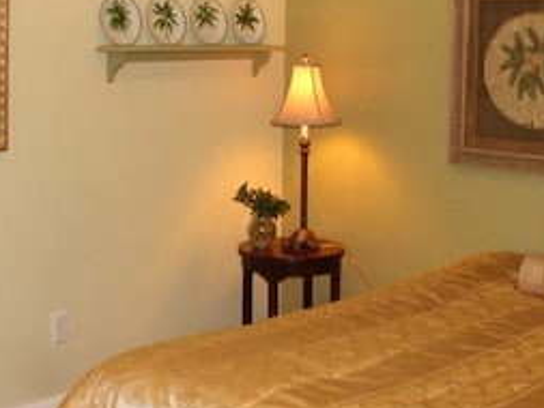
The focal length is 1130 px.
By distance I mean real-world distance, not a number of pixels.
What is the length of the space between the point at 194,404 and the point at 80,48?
188 centimetres

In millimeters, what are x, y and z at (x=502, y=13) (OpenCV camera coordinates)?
(861, -712, 4189)

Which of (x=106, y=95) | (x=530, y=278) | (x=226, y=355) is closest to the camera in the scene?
(x=226, y=355)

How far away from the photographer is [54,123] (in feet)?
13.4

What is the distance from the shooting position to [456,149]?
4369 millimetres

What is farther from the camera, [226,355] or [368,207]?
[368,207]

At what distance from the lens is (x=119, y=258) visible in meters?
4.40

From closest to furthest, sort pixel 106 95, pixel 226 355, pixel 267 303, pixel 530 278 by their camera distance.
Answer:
1. pixel 226 355
2. pixel 530 278
3. pixel 106 95
4. pixel 267 303

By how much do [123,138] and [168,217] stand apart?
41 centimetres

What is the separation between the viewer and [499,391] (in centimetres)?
268

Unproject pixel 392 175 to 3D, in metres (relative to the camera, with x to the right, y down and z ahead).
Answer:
(0.49, -0.12, 4.63)

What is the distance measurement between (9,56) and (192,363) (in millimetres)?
1568

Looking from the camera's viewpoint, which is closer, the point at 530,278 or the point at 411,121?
the point at 530,278

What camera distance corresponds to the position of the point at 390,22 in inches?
180

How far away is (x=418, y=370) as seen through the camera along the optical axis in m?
2.84

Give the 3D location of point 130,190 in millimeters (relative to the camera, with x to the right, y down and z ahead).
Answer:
(-543, -55, 4391)

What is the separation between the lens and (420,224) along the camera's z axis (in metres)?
4.55

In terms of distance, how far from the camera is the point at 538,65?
4106 mm

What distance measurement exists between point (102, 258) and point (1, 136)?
0.67 metres

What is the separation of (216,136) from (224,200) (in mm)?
283

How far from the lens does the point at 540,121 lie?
4.13 m

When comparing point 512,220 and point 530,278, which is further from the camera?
point 512,220

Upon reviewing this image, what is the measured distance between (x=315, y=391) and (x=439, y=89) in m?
2.06
